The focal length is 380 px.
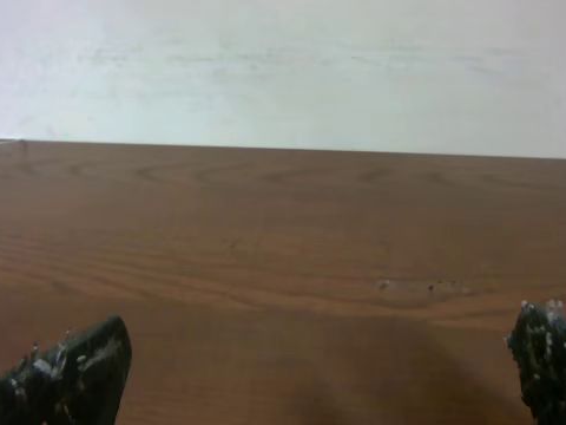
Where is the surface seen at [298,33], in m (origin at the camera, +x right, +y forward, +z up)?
(0.023, 0.534, 0.251)

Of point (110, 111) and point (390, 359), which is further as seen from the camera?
point (110, 111)

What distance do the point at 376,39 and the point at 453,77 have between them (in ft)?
0.396

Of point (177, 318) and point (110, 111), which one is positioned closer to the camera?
point (177, 318)

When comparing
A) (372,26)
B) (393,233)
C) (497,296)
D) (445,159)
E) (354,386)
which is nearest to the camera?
(354,386)

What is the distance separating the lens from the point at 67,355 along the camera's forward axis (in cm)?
7.6

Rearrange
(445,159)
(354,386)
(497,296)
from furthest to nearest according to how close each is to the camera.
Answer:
(445,159), (497,296), (354,386)

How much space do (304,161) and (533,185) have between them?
0.319 m

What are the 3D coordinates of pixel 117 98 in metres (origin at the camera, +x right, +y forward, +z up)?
(-0.268, 0.639, 0.185)

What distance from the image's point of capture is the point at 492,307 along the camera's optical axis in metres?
0.314

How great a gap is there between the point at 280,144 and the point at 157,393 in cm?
43.0

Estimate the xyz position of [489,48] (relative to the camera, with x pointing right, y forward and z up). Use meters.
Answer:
(0.280, 0.494, 0.221)

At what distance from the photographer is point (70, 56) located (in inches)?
24.33

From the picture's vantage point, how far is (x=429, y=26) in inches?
19.49

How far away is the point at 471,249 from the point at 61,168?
586 mm

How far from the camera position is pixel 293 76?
1.850 ft

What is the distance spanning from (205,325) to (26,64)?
577 millimetres

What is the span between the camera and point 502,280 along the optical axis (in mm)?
341

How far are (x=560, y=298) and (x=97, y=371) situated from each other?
1.212 ft

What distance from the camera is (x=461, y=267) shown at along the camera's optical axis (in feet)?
1.181

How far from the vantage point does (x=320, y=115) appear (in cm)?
58.5

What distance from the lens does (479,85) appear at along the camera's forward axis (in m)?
0.519
